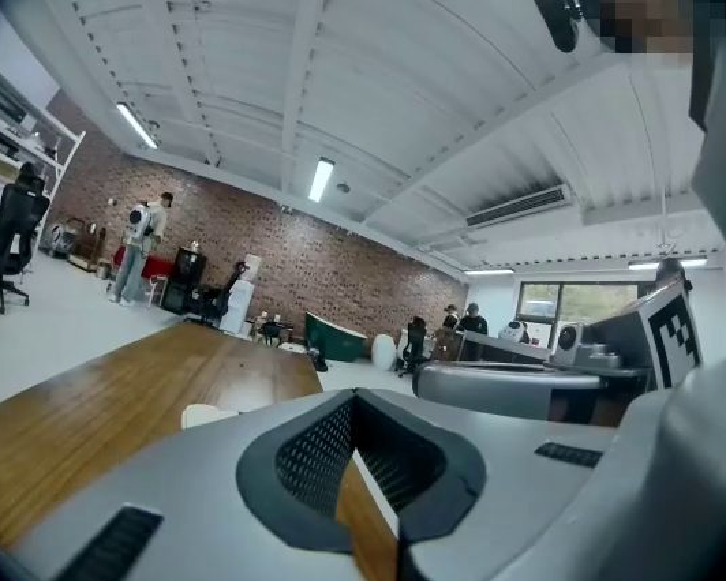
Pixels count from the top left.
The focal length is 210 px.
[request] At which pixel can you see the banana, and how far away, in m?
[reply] I can't answer that: there isn't a banana in the photo.
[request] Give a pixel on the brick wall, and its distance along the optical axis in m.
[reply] <205, 225>, 3.00 m
